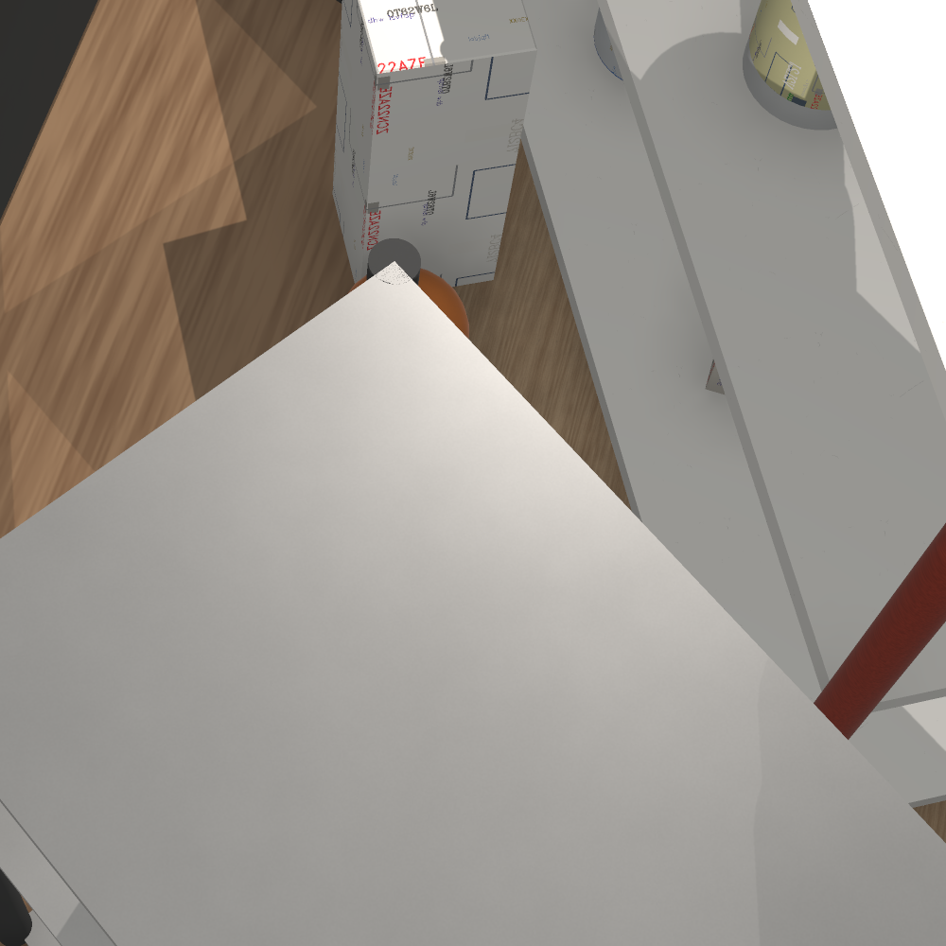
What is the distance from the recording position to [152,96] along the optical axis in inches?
44.49

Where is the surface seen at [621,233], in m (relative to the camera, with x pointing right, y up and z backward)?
(0.078, 0.125, -1.104)

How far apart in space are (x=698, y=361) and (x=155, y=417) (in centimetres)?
27.6

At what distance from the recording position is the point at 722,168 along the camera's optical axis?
89.7 cm

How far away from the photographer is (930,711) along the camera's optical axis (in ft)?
3.305

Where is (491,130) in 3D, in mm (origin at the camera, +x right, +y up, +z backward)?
(8, 157, -967)

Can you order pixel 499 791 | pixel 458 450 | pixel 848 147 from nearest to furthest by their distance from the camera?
pixel 499 791, pixel 458 450, pixel 848 147

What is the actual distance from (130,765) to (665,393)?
1.741ft

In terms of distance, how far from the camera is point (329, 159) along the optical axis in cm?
112.3

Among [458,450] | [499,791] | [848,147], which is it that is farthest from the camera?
[848,147]

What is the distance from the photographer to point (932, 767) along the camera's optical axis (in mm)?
996

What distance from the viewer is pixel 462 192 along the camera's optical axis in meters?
1.011

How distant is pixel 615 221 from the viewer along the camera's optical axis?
1.106 metres

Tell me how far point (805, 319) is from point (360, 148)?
24.0 centimetres

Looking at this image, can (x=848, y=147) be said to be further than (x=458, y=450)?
Yes

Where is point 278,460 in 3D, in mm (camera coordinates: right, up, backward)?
(-58, 4, -630)

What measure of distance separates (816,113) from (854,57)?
210 mm

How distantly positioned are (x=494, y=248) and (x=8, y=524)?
0.909 ft

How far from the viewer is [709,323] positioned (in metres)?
0.869

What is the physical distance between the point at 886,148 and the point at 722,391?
0.395m

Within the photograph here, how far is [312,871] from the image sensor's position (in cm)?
57.9

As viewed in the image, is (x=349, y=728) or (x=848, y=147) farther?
(x=848, y=147)
